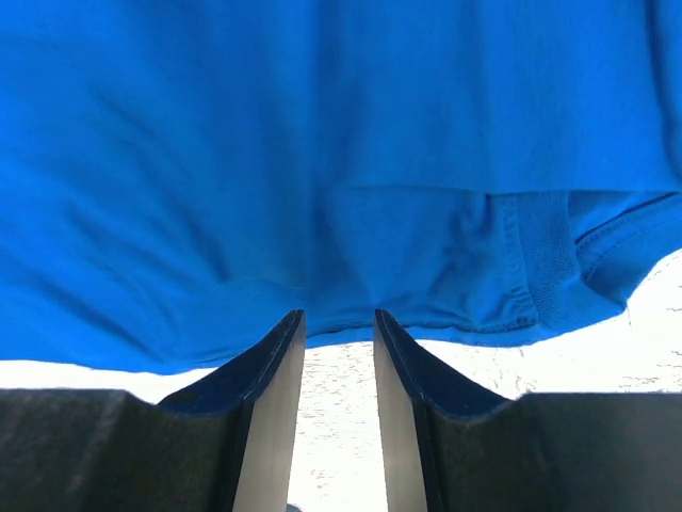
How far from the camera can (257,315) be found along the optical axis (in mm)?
165

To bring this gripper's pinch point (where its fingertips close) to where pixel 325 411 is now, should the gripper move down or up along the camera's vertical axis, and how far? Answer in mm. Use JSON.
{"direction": "down", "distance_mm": 56}

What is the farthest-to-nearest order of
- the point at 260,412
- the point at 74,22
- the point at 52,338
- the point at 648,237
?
the point at 52,338 → the point at 648,237 → the point at 74,22 → the point at 260,412

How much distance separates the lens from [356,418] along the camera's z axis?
213 millimetres

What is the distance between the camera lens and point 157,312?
0.542ft

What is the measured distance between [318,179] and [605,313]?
108mm

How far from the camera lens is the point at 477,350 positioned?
179 mm

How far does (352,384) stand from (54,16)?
17.0 cm

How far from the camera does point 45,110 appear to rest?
0.12 meters

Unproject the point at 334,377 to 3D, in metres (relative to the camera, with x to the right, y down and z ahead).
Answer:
(-0.003, 0.054, 0.193)

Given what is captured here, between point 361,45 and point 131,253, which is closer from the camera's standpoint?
point 361,45

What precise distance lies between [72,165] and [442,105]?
114 mm

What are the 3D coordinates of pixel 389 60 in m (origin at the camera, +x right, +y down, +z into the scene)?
(0.013, -0.053, 0.111)

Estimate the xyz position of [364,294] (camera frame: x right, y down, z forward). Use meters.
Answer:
(0.009, 0.013, 0.155)

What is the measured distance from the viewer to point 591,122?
0.11 metres

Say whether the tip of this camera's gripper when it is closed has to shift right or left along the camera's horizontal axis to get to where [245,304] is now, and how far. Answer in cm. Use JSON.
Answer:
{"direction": "left", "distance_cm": 3.6}

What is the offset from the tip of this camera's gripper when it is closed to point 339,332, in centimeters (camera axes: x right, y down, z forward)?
(0.1, 1.0, 2.0)

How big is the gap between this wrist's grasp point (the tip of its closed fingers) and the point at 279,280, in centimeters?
2.5

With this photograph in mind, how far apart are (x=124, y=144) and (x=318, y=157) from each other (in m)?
0.06

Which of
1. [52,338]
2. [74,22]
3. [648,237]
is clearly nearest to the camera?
[74,22]

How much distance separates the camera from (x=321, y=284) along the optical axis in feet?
0.51

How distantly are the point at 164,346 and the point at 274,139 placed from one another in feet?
0.34

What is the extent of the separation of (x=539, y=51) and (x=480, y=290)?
7.5 centimetres

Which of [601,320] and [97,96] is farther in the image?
[601,320]

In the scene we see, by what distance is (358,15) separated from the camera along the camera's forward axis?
0.11 meters

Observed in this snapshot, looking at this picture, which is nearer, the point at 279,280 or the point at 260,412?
the point at 260,412

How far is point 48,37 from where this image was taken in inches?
4.28
